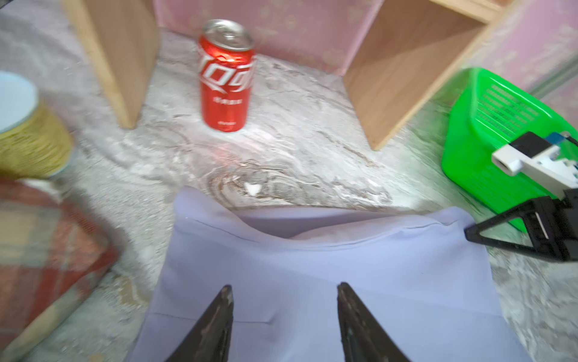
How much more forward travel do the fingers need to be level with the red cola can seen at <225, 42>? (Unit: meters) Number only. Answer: 0.184
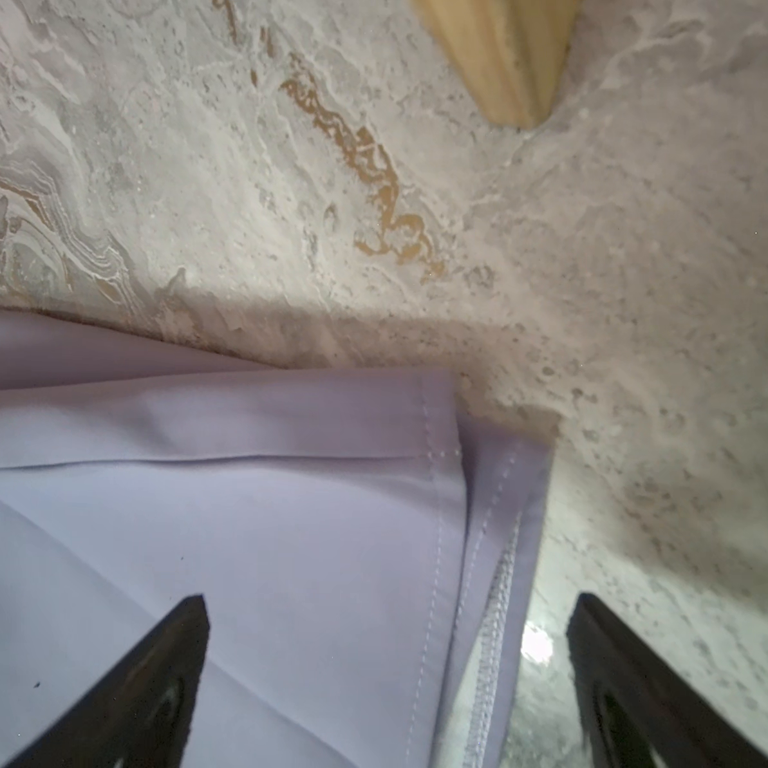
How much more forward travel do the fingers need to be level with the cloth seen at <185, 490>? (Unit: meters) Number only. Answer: 0.063
